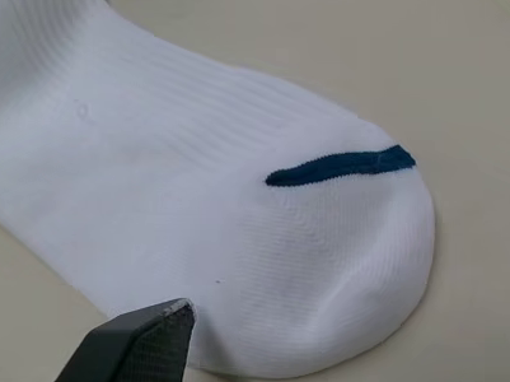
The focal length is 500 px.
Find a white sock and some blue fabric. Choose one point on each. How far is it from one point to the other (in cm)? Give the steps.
White sock: pixel (122, 150), depth ≈ 14.6 cm
Blue fabric: pixel (365, 163), depth ≈ 13.3 cm
Difference across the image ≈ 7.1 cm
Depth difference = 14.6 - 13.3 = 1.3 cm
Distance = √(difference across the image² + depth difference²) = √(7.1² + 1.3²) = 7.2 cm
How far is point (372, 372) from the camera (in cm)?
11.5
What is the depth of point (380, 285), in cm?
12.2
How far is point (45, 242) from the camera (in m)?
0.134
